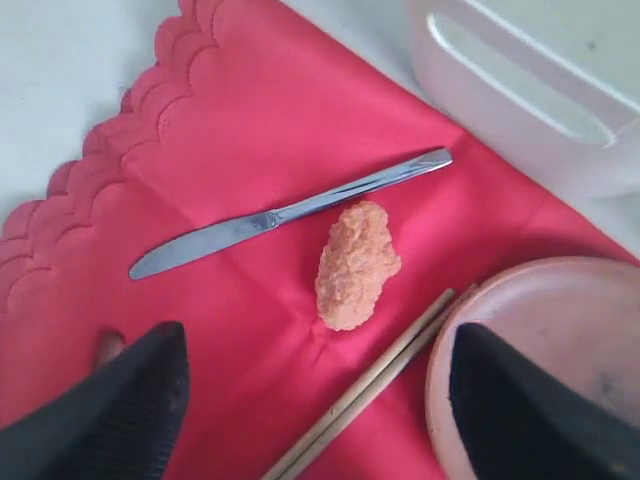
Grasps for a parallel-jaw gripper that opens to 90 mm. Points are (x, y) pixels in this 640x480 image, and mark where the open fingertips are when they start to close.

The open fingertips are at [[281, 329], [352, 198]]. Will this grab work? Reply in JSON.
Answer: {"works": false, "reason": "slips"}

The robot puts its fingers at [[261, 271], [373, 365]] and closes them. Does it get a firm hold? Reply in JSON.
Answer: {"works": false, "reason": "slips"}

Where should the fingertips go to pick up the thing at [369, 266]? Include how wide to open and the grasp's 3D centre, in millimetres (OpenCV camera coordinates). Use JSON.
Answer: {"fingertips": [[307, 235], [405, 296]], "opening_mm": 66, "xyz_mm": [21, 26, 278]}

